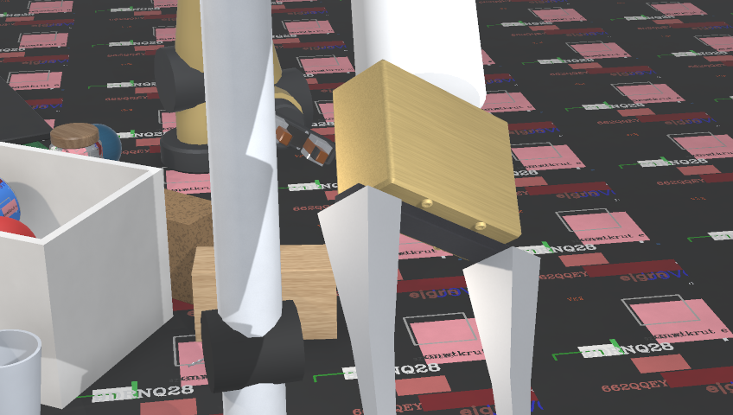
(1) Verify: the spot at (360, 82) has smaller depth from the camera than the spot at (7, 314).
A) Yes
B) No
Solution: A) Yes
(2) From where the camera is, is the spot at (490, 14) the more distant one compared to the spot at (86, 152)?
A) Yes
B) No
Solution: A) Yes
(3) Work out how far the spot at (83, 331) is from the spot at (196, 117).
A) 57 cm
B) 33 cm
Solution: A) 57 cm
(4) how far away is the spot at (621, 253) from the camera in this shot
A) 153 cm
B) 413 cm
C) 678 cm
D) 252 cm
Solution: A) 153 cm
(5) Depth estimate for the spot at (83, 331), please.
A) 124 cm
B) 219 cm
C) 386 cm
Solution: A) 124 cm
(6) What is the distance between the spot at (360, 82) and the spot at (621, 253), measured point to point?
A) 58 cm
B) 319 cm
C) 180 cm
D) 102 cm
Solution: D) 102 cm
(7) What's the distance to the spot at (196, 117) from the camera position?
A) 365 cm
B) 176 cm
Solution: B) 176 cm
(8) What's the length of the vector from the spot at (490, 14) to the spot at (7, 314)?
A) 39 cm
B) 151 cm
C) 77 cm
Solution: B) 151 cm
